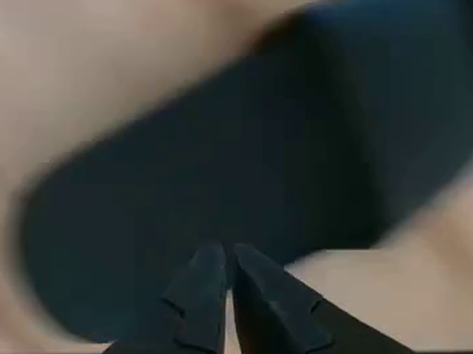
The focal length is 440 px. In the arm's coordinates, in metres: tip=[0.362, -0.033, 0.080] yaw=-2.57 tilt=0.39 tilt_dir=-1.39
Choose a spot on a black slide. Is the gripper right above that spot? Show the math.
Black slide: pixel (303, 149)
Going straight down, the gripper lands at: (190, 230)
Gap right in the picture ≈ 0.040 m
Gap up in the picture ≈ 0.034 m
Picture right, in the arm's axes = (cos(yaw), sin(yaw)) = (cos(-2.57), sin(-2.57)) = (-0.841, -0.541)
Picture up, in the arm's axes = (-sin(yaw), cos(yaw)) = (0.541, -0.841)
Move = gap right * picture right + gap up * picture up = 0.040 * (-0.841, -0.541) + 0.034 * (0.541, -0.841) = (-0.015, -0.050) m
New position = tip + move = (0.362, -0.033) + (-0.015, -0.050) = (0.347, -0.083) m
Distance to move = sqrt((-0.015)^2 + (-0.050)^2) = 0.052 m
Lined up (within 0.02 m)? 0.052 >= 0.02, so no
